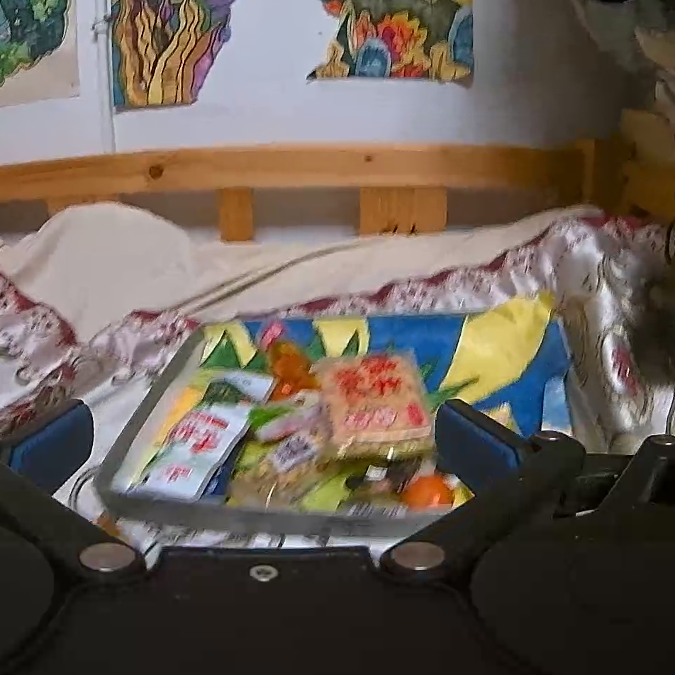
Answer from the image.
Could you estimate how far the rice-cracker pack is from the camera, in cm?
Around 35.8 centimetres.
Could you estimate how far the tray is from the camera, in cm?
Around 44.6 centimetres.
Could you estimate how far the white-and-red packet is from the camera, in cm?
Around 36.6 centimetres.
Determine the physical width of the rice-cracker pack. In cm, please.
Maybe 7.5 centimetres.
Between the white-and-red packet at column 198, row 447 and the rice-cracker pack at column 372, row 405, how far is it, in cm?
My estimate is 12.7 centimetres.
